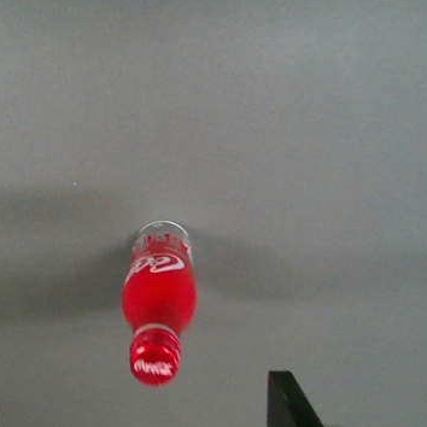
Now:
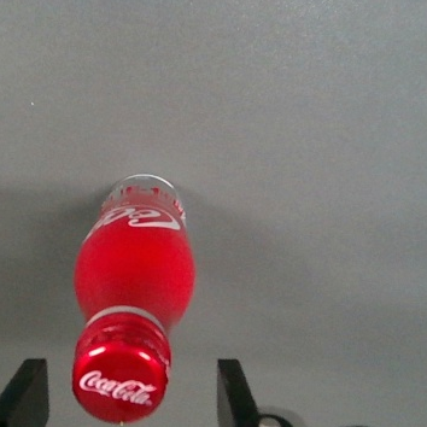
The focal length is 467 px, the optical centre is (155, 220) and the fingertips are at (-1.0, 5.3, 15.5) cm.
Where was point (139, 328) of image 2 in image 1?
[162, 336]
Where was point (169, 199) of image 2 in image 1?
[177, 241]
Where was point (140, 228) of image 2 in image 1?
[157, 273]
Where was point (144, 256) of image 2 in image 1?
[162, 291]
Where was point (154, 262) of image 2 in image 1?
[169, 294]
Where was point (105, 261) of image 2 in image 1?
[139, 297]
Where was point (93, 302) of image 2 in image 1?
[135, 321]
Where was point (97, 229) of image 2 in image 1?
[131, 276]
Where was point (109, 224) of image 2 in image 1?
[138, 272]
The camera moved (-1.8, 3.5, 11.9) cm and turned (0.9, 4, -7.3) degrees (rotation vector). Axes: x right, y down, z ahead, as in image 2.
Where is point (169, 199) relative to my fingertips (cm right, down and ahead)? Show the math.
Match in image 1: (177, 241)
Lens distortion: small
Without the rotation = (177, 241) rotated by (-0.9, -4, 7.3) degrees = (141, 249)
Disparity in y = 249 − 199 = 50 px
Pixels from centre = 249 − 220 = 29 px
Depth = (focal length × move down − pixels from centre × move ahead) ÷ disparity = (467 × 3.5 − 29 × 11.9) ÷ 50 = (1634.5 − 345.1) ÷ 50 = 1289.4 ÷ 50 = 25.8 cm
Right of the camera = (x − centre x) × depth ÷ focal length = (169 − 155) × 25.8 ÷ 467 = 0.8 cm
Down from the camera = (y − centre y) × depth ÷ focal length = (199 − 220) × 25.8 ÷ 467 = -1.2 cm
From the fingertips = (right, down, depth) − fingertips = (0.8, -1.2, 25.8) − (-1.0, 5.3, 15.5) = (1.8, -6.5, 10.3) cm
Would the fingertips close on that exact spot? no
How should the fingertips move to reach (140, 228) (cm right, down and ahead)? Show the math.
Match in image 1: (157, 273)
Lens distortion: small
Without the rotation = (157, 273) rotated by (-0.9, -4, 7.3) degrees = (117, 278)
Disparity in y = 278 − 228 = 50 px
Pixels from centre = 278 − 220 = 58 px
Depth = (focal length × move down − pixels from centre × move ahead) ÷ disparity = (467 × 3.5 − 58 × 11.9) ÷ 50 = (1634.5 − 690.2) ÷ 50 = 944.3 ÷ 50 = 18.9 cm
Right of the camera = (x − centre x) × depth ÷ focal length = (140 − 155) × 18.9 ÷ 467 = -0.6 cm
Down from the camera = (y − centre y) × depth ÷ focal length = (228 − 220) × 18.9 ÷ 467 = 0.3 cm
From the fingertips = (right, down, depth) − fingertips = (-0.6, 0.3, 18.9) − (-1.0, 5.3, 15.5) = (0.4, -5.0, 3.4) cm
Would the fingertips close on that exact spot? no
